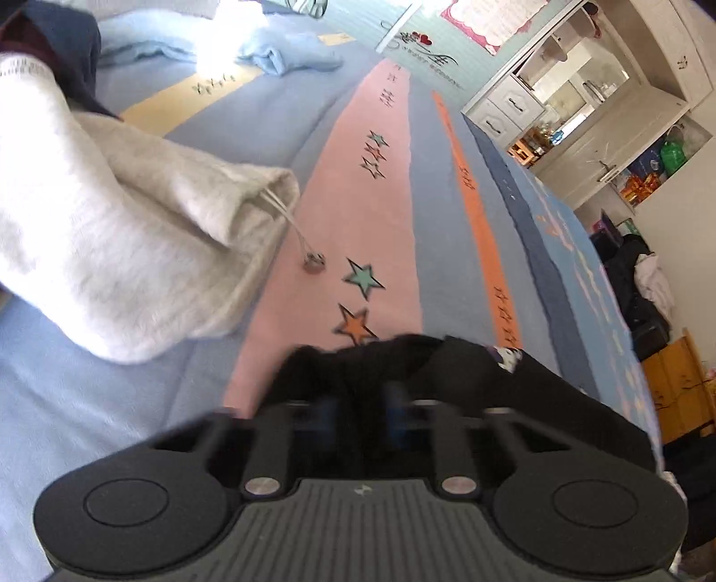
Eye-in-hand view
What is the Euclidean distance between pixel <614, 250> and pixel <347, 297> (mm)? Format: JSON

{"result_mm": 1917}

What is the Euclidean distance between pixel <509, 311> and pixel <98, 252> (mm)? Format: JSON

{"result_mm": 383}

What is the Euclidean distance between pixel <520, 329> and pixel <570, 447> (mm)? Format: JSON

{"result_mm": 317}

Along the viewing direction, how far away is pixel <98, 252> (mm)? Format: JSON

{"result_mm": 87}

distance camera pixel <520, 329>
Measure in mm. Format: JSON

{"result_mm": 357}

